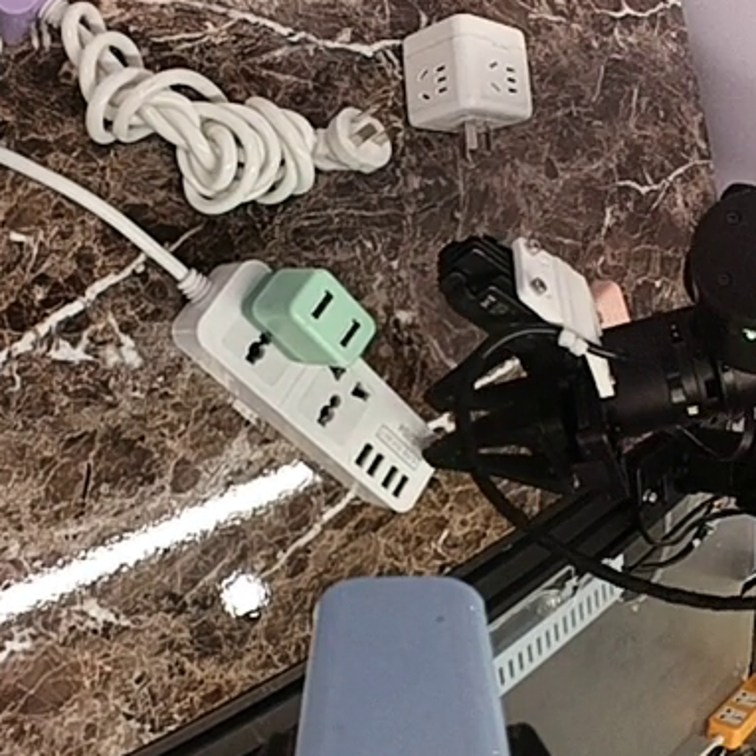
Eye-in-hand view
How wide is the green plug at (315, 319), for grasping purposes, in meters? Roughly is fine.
approximately 0.05 m

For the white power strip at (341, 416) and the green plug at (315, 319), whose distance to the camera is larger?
the white power strip

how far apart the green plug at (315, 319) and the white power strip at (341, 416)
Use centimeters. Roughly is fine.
approximately 8 cm

